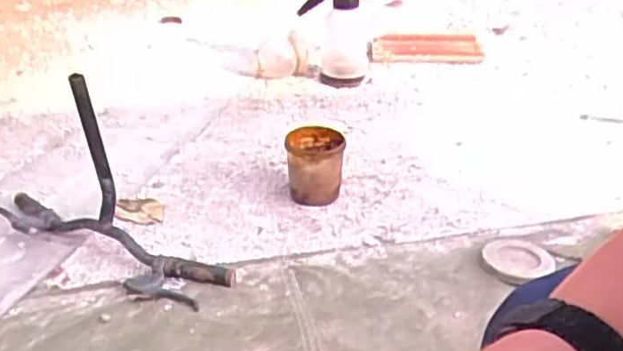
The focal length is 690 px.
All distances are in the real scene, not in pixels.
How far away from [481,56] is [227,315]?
3.774ft

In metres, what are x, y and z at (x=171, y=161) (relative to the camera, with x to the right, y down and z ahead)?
(-0.303, -0.031, 1.516)

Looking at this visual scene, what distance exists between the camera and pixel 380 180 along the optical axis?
4.793 ft

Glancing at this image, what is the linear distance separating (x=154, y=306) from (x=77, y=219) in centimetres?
25.2

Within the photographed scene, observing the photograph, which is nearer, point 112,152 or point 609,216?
point 609,216

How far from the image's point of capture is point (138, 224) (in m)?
1.32

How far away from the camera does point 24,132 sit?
5.261 ft

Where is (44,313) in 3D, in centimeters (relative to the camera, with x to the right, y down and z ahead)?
(-41.9, 21.7, 109.9)

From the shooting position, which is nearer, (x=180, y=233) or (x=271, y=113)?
(x=180, y=233)

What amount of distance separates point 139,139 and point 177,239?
37.0 centimetres

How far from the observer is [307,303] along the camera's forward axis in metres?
1.11

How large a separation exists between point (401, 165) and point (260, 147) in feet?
1.13

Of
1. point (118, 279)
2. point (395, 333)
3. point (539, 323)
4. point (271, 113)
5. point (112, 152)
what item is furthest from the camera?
point (271, 113)

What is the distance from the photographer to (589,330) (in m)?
0.25

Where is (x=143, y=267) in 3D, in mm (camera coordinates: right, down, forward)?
(-287, 158, 1190)

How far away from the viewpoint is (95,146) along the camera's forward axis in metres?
1.14

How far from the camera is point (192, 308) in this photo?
1111 mm

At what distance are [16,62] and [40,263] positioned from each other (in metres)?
1.02

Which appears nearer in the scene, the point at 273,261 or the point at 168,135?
the point at 273,261

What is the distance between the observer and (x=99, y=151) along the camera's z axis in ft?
3.75

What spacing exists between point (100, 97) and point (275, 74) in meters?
0.51

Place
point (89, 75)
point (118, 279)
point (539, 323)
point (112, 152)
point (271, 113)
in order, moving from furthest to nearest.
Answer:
point (89, 75)
point (271, 113)
point (112, 152)
point (118, 279)
point (539, 323)

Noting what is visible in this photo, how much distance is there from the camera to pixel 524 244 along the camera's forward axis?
3.931 feet
